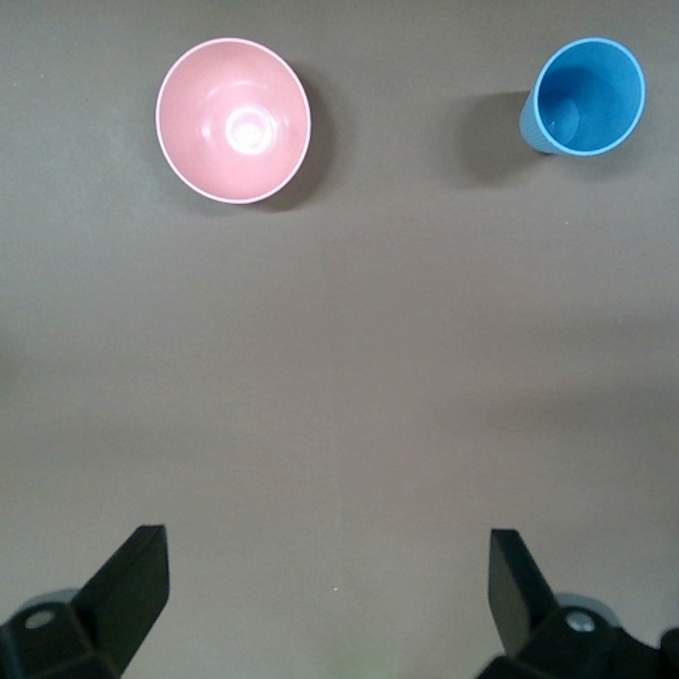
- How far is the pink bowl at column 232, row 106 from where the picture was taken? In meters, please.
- approx. 0.506 m
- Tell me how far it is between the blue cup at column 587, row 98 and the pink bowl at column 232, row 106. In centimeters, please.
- approx. 32.0 cm
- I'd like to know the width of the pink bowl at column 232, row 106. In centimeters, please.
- approx. 13.5 cm
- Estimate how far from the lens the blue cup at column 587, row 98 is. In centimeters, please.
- approx. 47.8 cm
